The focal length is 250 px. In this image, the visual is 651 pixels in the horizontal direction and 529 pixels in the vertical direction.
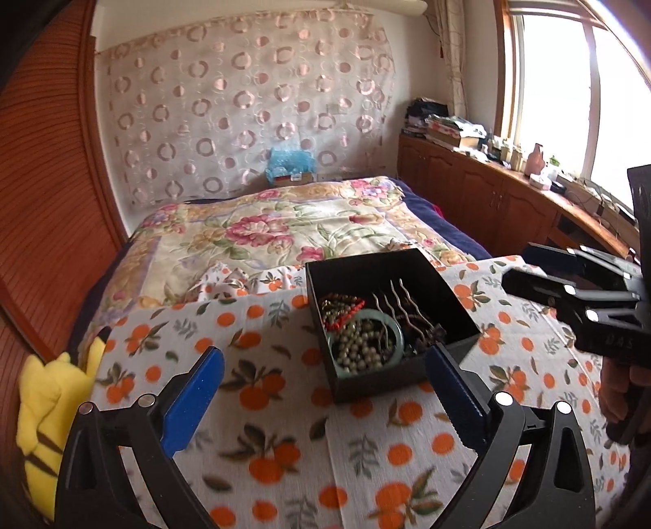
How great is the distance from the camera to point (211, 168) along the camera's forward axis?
1.67 metres

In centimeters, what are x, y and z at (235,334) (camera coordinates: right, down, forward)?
(-9.5, 6.1, 24.9)

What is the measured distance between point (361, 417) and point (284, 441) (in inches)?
2.59

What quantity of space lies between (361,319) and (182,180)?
1986 mm

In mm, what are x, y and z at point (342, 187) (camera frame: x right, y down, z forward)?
(92, -485, 1297)

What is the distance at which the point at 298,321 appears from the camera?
26.3 cm

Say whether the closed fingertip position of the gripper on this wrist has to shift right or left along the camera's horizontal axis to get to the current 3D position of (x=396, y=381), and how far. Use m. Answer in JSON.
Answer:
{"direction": "right", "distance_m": 0.058}

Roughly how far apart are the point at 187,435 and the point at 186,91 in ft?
6.71

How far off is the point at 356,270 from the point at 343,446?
0.561 feet

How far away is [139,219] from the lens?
5.483ft

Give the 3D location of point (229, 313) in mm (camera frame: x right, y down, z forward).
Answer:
(-110, 42, 270)

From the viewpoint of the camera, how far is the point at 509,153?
1.21m

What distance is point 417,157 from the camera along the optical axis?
5.915ft

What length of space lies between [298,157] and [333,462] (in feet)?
6.50

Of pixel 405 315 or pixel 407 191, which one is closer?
pixel 405 315

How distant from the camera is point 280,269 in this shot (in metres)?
0.73

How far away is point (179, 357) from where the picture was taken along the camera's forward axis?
222mm

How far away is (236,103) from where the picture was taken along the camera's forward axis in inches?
56.06

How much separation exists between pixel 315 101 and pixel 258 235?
135.2cm

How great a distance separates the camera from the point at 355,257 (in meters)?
0.25

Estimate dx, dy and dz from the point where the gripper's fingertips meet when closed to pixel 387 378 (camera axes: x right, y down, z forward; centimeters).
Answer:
(4.7, 4.1, 4.2)

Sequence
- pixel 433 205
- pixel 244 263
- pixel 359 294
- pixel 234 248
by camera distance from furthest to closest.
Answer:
pixel 433 205 → pixel 234 248 → pixel 244 263 → pixel 359 294

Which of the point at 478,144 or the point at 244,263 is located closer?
the point at 244,263

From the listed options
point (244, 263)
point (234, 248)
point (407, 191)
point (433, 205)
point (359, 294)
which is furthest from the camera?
point (407, 191)

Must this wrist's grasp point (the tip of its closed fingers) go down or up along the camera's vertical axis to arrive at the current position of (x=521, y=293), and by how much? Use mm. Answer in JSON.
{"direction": "up", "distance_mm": 24}

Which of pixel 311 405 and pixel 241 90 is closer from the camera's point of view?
pixel 311 405

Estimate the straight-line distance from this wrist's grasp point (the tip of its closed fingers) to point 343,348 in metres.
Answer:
0.10
